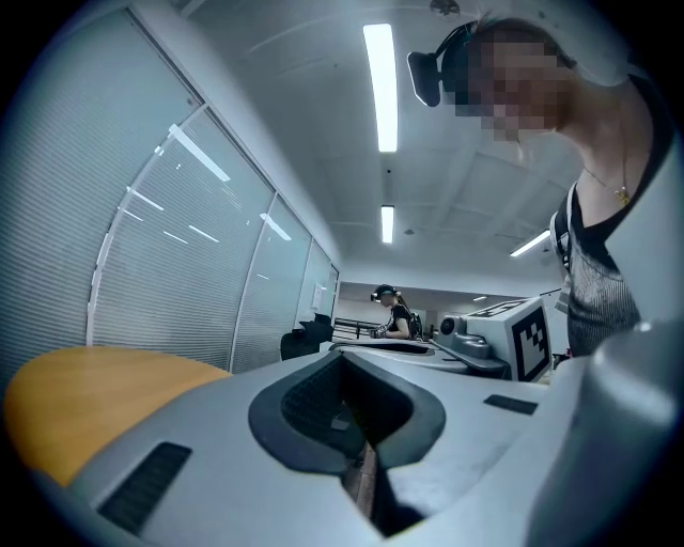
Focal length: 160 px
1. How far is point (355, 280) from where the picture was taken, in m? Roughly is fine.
~4.38 m
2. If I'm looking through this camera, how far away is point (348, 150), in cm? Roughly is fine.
~216 cm
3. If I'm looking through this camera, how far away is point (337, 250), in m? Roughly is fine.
~3.95 m
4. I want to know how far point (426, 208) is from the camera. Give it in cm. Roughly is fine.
~311 cm
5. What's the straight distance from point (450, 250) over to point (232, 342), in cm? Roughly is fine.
~527 cm
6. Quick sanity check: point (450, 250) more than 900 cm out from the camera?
No
